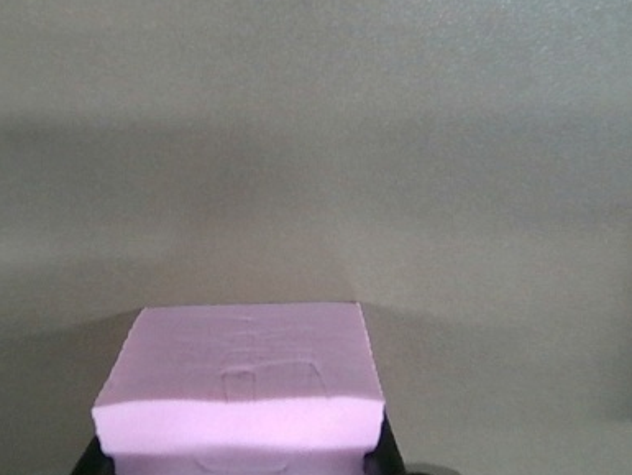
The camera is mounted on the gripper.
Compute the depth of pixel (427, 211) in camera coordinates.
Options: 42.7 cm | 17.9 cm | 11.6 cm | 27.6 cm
17.9 cm
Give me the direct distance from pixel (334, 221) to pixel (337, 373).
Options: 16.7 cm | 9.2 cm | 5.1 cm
5.1 cm
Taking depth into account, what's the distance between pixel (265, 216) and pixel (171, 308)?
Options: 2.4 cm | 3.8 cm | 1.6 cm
3.8 cm
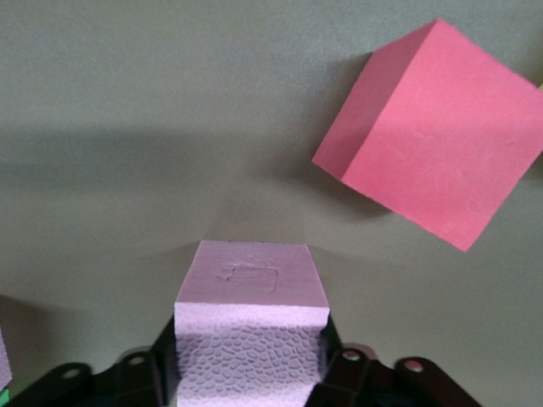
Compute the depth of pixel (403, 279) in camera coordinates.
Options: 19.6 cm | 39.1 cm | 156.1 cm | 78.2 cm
19.6 cm
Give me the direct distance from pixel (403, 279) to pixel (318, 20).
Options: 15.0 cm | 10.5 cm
15.0 cm
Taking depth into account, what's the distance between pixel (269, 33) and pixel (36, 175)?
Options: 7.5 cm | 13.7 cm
13.7 cm
